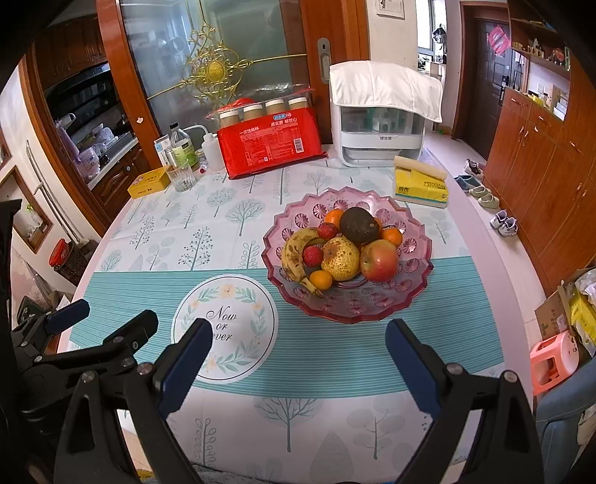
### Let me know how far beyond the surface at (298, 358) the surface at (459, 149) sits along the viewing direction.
approximately 179.2 cm

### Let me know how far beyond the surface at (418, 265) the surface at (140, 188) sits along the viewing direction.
approximately 34.3 cm

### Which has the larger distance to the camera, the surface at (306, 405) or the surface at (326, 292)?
the surface at (326, 292)

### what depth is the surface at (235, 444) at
approximately 23.6 cm

